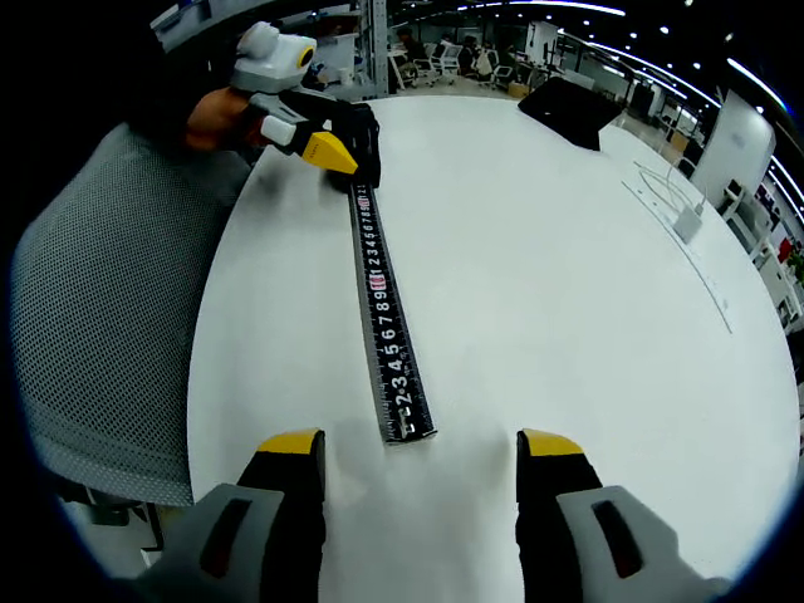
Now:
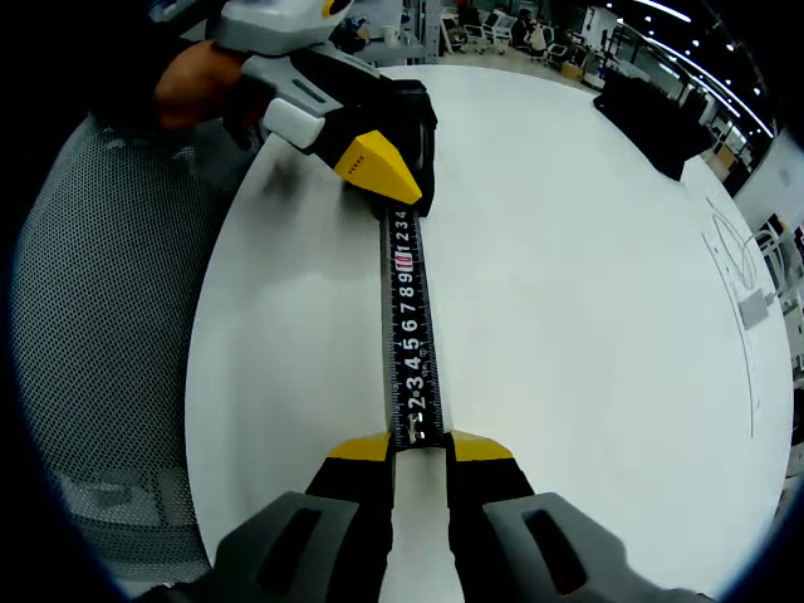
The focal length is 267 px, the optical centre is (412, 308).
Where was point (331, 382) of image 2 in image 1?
[318, 280]
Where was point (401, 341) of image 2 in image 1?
[364, 241]
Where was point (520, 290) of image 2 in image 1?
[447, 217]
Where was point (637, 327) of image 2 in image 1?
[552, 233]
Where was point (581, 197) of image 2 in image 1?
[495, 166]
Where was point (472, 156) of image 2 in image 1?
[411, 154]
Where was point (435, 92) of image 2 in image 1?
[384, 118]
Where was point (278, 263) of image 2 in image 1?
[278, 226]
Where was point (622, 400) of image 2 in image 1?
[549, 276]
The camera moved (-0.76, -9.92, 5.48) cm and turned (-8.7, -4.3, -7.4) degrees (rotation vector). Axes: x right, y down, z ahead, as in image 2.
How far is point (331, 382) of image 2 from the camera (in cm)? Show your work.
Same point in image 1: (318, 280)
Lens distortion: small
With the camera's turn undone = (318, 280) rotated by (8.7, 4.3, 7.4) degrees = (344, 228)
Shift in y = 228 - 382 = -154 px
Pixels from centre = 228 - 308 = -80 px
Depth = (focal length * move down - pixels from centre * move ahead) / shift = (267 * (-9.92) - (-80) * 5.48) / (-154) = (-2648.64 - (-438.4)) / (-154) = -2210.24 / (-154) = 14.4 cm
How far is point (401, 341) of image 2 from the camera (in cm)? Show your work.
Same point in image 1: (364, 241)
Lens distortion: small
With the camera's turn undone = (364, 241) rotated by (8.7, 4.3, 7.4) degrees = (395, 192)
Shift in y = 192 - 341 = -149 px
Pixels from centre = 192 - 308 = -116 px
Depth = (focal length * move down - pixels from centre * move ahead) / shift = (267 * (-9.92) - (-116) * 5.48) / (-149) = (-2648.64 - (-635.68)) / (-149) = -2012.96 / (-149) = 13.5 cm
